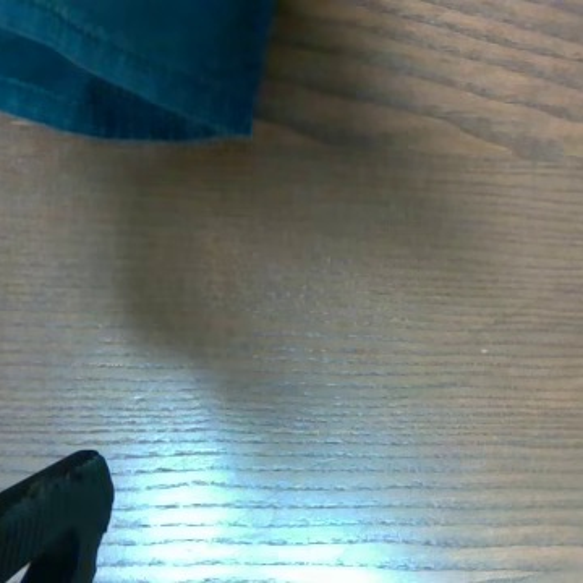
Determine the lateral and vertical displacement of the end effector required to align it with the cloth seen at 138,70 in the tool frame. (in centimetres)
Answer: left by 7.2 cm / up by 6.2 cm
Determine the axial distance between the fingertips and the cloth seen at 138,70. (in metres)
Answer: around 0.114 m
